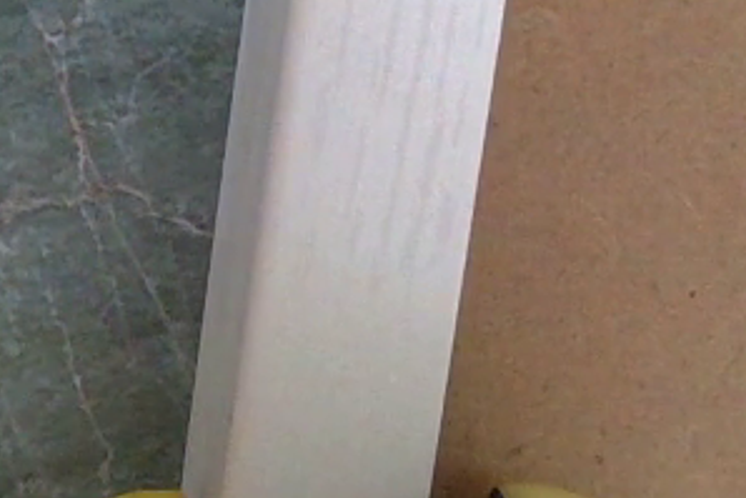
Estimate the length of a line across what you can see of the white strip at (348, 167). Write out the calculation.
Actual size ≈ 2.2 cm
Edge pixels: (228, 150), (473, 185)
Size in pixels = √((473 − 228)² + (185 − 150)²) = 247 px
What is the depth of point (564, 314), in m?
0.108
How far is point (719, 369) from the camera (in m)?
0.113
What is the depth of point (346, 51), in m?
0.080
